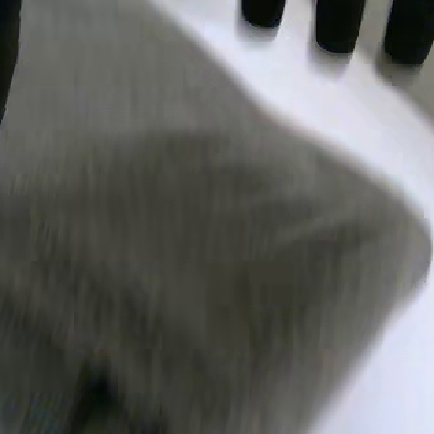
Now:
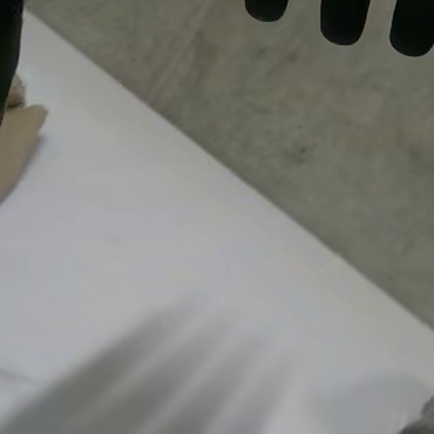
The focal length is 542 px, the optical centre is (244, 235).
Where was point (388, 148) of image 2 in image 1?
out of view
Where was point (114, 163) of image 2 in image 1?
[338, 112]
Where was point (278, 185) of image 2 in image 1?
out of view
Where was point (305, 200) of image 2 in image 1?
out of view
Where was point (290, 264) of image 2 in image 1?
out of view
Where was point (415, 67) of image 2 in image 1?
out of view
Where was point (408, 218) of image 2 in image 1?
out of view
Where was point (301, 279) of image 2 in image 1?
out of view
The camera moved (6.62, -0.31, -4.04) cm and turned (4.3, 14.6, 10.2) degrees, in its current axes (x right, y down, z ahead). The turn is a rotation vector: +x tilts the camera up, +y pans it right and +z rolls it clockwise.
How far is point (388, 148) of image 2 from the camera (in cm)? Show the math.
Match in image 1: out of view, so can't triangulate
Depth ≈ 65.2 cm
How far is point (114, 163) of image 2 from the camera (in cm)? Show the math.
Match in image 1: (338, 112)
Lens distortion: small
Without the rotation = (338, 112) rotated by (-4.3, -14.6, -10.2) degrees = (180, 153)
Shift in x = 180 - 114 = 66 px
Pixels from centre = 180 - 244 = -64 px
Depth = (focal length * move right - pixels from centre * move ahead) / shift = (542 * 6.62 - (-64) * (-4.04)) / 66 = (3588.04 - 258.56) / 66 = 3329.48 / 66 = 50.4 cm
